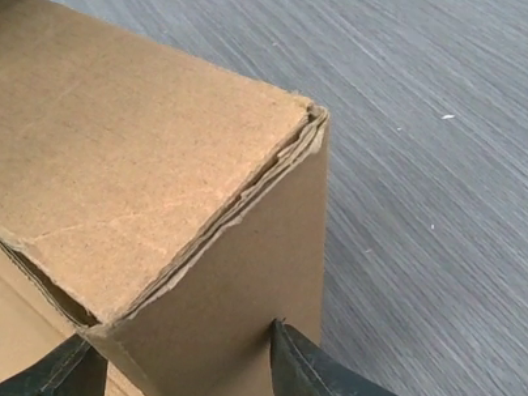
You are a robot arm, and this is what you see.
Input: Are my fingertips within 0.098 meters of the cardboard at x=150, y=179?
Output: yes
